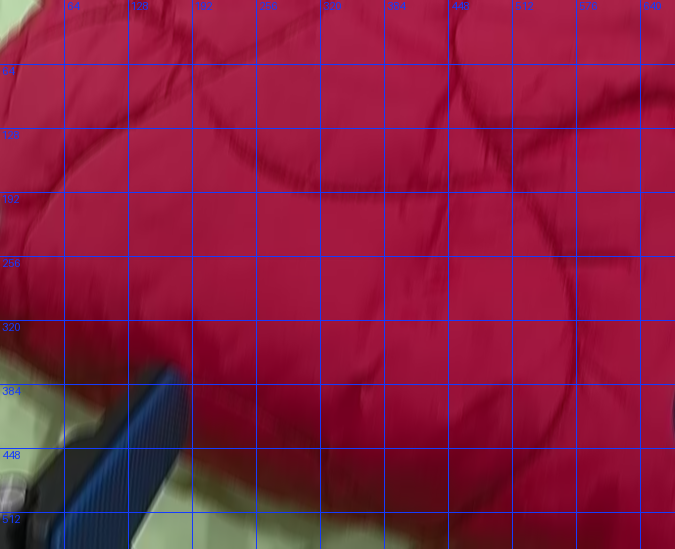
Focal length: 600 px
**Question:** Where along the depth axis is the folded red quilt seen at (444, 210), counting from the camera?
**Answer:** 0.186 metres from the camera.

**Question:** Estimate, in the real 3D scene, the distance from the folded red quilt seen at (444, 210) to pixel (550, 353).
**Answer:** It comes to 0.057 metres.

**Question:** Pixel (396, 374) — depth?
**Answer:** It's about 0.162 metres away.

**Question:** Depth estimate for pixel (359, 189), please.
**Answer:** Looks like 0.192 metres.

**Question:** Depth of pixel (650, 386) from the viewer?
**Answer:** I'd say 0.145 metres.

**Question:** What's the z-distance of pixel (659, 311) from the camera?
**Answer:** 0.153 metres from the camera.

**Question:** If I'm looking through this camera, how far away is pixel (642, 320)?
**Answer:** Looks like 0.153 metres.

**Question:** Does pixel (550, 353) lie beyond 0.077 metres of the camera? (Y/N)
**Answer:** Y.

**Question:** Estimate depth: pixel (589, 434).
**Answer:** I'd say 0.145 metres.

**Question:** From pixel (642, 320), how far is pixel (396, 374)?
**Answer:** Roughly 0.070 metres in a straight line.

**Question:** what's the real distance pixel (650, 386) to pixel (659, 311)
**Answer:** I'd say 0.023 metres.

